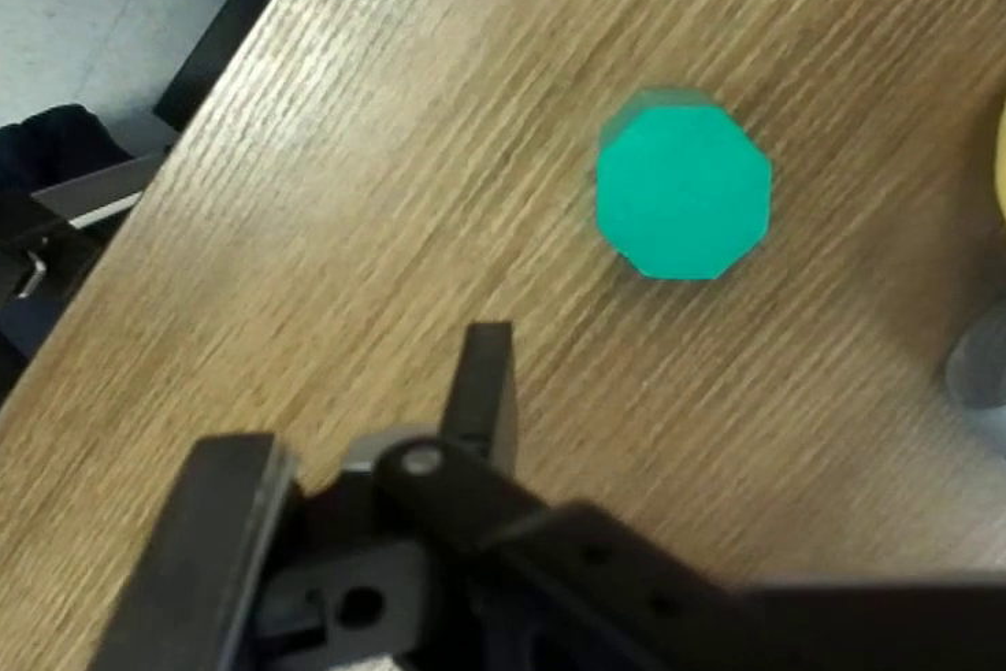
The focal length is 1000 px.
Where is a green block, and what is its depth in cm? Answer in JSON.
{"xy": [682, 210], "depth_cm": 21.4}
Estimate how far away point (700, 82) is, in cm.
25.1
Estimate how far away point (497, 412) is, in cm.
12.8
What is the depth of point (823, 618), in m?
0.092
